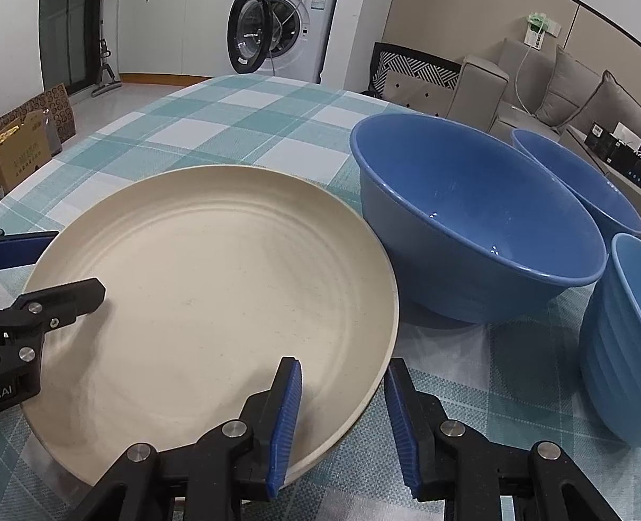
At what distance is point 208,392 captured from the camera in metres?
0.132

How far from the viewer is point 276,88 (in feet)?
1.625

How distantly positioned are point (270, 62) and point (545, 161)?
1.582 meters

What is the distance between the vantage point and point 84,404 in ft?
0.373

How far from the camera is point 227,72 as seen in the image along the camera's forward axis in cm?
159.1

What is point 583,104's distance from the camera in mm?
1083

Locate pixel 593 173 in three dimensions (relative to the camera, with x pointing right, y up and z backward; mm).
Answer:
(316, 113, -272)

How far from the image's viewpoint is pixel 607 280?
136mm

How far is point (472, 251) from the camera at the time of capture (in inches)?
4.33

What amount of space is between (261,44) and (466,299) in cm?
147.6

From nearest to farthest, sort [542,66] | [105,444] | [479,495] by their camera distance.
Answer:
[479,495] < [105,444] < [542,66]

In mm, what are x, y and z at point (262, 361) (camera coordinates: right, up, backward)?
(-28, -46, -145)

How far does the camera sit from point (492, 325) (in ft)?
0.644

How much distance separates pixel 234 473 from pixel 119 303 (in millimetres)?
139

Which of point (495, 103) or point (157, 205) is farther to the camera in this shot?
point (495, 103)

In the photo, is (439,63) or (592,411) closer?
(592,411)

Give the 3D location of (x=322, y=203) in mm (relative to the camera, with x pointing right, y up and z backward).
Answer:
(1, 34, -190)

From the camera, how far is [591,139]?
58.3 cm

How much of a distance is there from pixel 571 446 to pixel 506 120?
4.213ft

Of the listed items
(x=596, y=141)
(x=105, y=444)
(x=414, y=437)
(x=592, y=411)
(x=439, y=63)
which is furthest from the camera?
(x=439, y=63)

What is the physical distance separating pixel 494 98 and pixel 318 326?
1.259 metres

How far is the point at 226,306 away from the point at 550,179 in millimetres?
236

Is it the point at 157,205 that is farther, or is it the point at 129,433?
the point at 157,205
